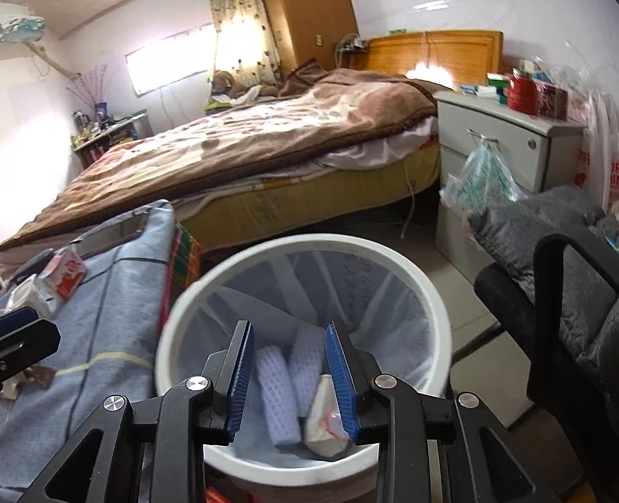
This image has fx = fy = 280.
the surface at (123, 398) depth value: 6.1 centimeters.
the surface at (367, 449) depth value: 13.2 centimeters.
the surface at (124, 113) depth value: 218.8 centimeters.
